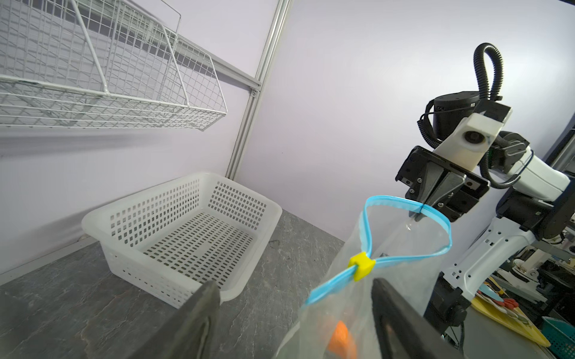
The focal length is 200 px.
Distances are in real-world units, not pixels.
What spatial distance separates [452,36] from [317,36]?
0.446 m

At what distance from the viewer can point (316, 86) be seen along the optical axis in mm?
789

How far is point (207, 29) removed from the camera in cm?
48.2

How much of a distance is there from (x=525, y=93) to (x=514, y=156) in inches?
22.18

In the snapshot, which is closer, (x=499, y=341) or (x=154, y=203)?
(x=154, y=203)

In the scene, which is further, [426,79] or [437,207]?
[426,79]

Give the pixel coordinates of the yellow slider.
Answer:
(361, 266)

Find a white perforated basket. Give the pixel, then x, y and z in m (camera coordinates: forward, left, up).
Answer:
[186, 223], at (0.526, 0.272, -0.115)

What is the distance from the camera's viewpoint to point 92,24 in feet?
0.924

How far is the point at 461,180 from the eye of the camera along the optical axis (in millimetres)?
260

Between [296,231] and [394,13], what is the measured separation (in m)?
0.782

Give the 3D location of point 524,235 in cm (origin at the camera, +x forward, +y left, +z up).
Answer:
(43.6, -50.5, -12.0)

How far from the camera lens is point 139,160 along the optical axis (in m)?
0.462

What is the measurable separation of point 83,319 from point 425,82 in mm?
1006

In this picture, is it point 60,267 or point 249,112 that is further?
point 249,112

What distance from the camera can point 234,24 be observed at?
56.0 cm

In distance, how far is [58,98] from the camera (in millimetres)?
169

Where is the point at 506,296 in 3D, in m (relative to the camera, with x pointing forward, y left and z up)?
(0.807, -0.860, -0.450)

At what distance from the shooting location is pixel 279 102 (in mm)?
828
